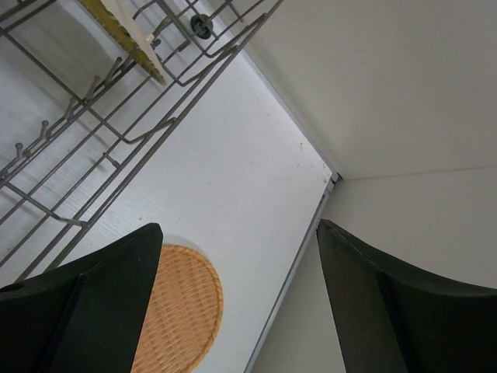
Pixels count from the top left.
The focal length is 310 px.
the woven tan plate near <182, 322> approach depth from the gripper tips: 46 mm.
lateral move to align with the woven tan plate near <182, 322>: Left by 86 mm.
